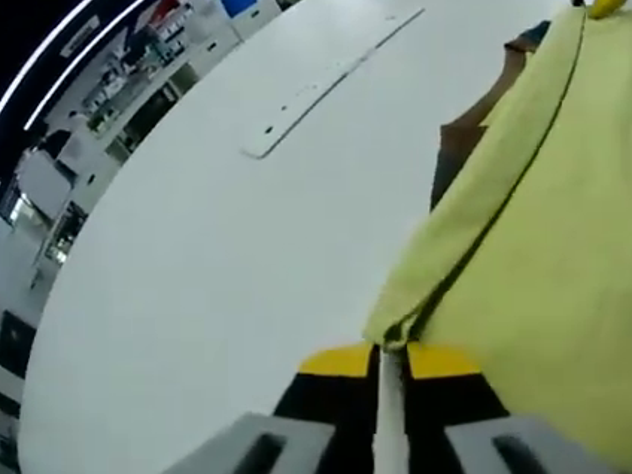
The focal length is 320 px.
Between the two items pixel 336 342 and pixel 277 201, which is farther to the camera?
pixel 277 201

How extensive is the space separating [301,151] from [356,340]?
0.168m

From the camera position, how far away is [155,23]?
456.9 cm

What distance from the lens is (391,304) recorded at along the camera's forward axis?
126 millimetres

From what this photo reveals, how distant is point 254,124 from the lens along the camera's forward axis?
34.4 cm

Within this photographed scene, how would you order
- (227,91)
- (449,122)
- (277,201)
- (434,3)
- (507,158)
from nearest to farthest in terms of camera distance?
(507,158)
(449,122)
(277,201)
(434,3)
(227,91)

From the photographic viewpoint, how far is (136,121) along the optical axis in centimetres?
251.7

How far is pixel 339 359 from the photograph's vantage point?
98 millimetres

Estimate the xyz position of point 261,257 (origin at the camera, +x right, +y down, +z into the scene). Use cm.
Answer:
(-3.7, 1.4, 21.3)

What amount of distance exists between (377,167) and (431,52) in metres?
0.151

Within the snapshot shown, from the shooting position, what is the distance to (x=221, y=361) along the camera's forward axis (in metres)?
0.185

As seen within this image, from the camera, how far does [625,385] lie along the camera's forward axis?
0.061m

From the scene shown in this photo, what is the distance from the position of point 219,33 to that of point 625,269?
2375 mm

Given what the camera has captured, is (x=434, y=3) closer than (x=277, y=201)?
No

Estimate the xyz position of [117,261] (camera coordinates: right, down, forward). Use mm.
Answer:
(-288, 40, 384)

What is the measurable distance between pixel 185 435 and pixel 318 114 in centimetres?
28.8

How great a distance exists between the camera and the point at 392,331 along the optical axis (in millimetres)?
120

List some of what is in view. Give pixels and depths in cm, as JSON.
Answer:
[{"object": "yellow garment", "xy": [610, 234], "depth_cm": 9.0}, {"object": "long pale strip", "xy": [327, 85], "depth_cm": 30.4}, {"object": "white worktop", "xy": [222, 264], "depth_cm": 23.4}]
